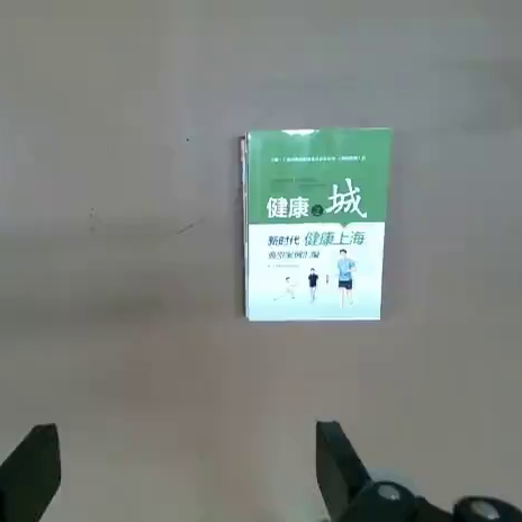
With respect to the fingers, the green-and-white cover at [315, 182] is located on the right.
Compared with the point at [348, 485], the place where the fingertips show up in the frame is higher.
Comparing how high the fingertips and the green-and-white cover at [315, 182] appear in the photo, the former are lower.
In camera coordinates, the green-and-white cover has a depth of 53.4cm.
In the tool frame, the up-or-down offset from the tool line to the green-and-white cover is 11.9cm up.
